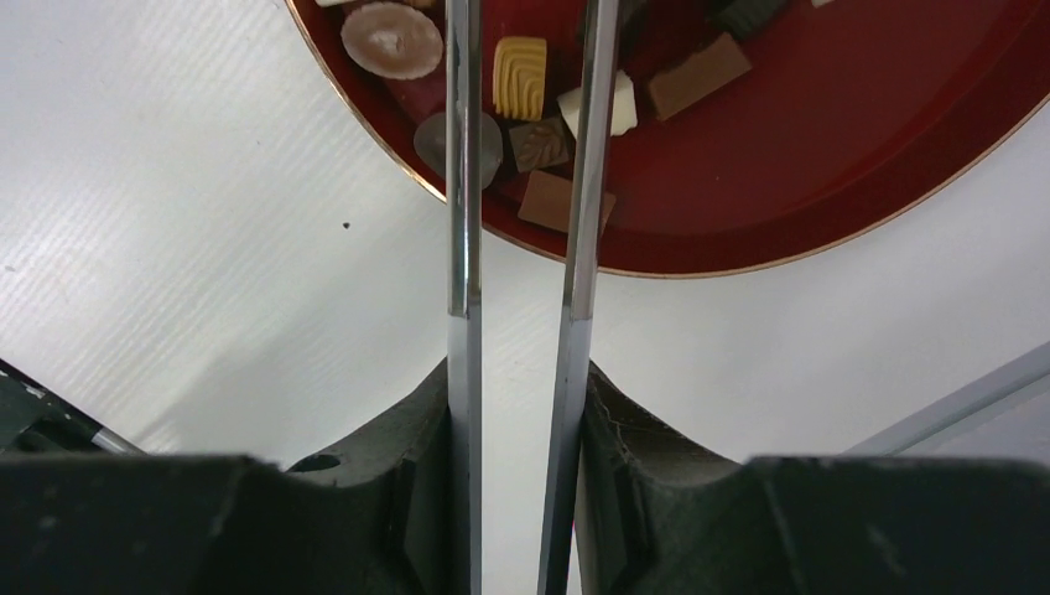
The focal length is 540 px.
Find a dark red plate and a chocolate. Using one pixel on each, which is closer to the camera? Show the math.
Dark red plate: pixel (890, 86), depth ~ 21.4 cm
Chocolate: pixel (716, 65), depth ~ 19.2 cm
Depths: 19.2 < 21.4
Answer: chocolate
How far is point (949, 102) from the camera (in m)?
0.214
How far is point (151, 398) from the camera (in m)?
0.284
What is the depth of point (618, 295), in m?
0.259
